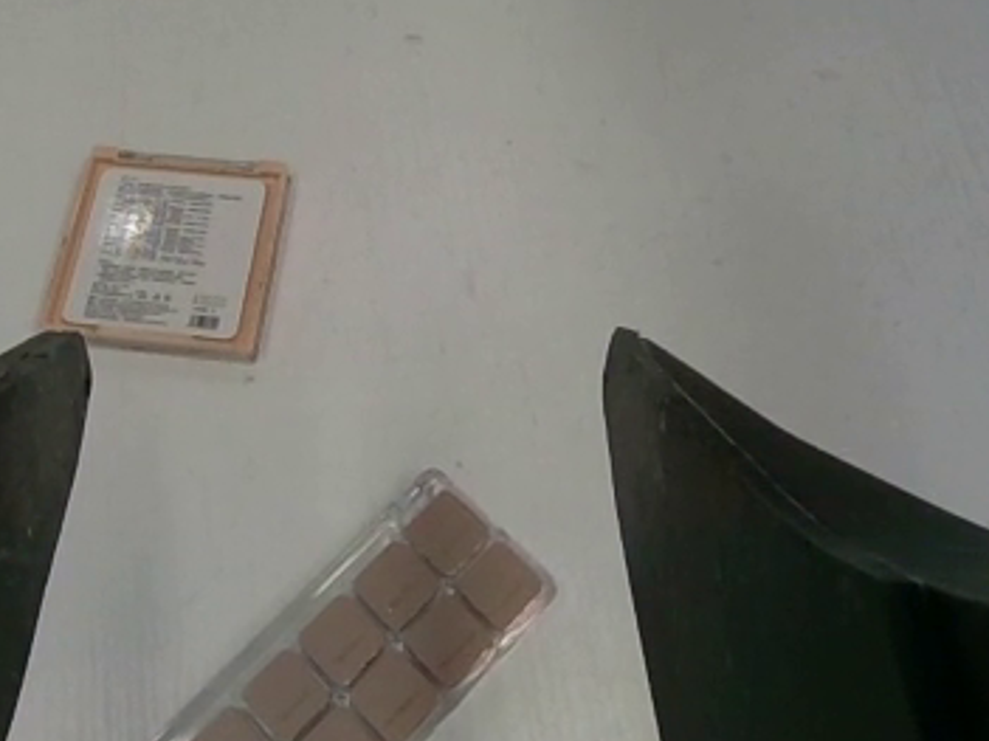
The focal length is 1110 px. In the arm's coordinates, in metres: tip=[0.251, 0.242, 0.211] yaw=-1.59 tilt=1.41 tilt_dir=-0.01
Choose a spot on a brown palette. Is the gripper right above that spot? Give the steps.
Brown palette: at (342, 688)
Where the gripper would land: (378, 626)
Gap right in the picture ≈ -0.011 m
Gap up in the picture ≈ -0.016 m
Picture right, in the arm's axes = (cos(yaw), sin(yaw)) = (cos(-1.59), sin(-1.59)) = (-0.019, -1.000)
Picture up, in the arm's axes = (-sin(yaw), cos(yaw)) = (1.000, -0.019)
Move = gap right * picture right + gap up * picture up = -0.011 * (-0.019, -1.000) + (-0.016) * (1.000, -0.019) = (-0.016, 0.011) m
Goal = tip + move = (0.251, 0.242) + (-0.016, 0.011) = (0.235, 0.253) m
Length of the move = sqrt((-0.016)^2 + 0.011^2) = 0.019 m
Lined up (within 0.02 m)? 0.019 < 0.02, so yes
